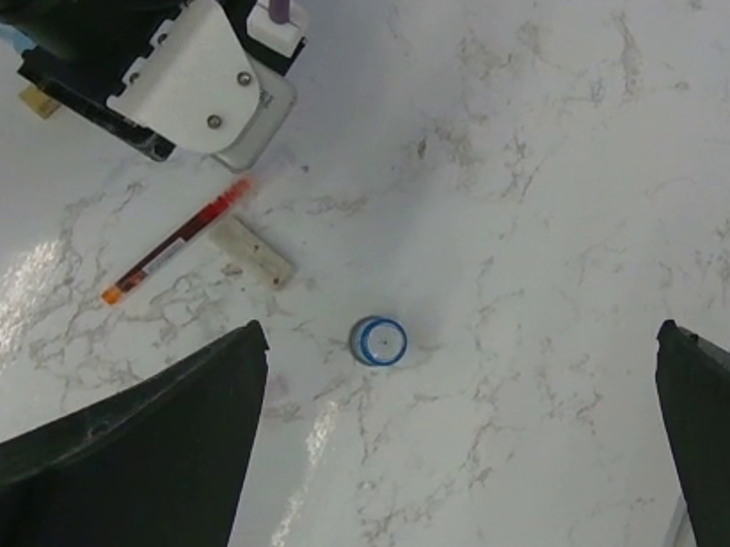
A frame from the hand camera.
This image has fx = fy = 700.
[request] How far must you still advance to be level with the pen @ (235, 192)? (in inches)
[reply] Roughly 9.4 in ahead of the tips.
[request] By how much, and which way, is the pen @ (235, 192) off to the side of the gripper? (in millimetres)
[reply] Probably 147 mm left.
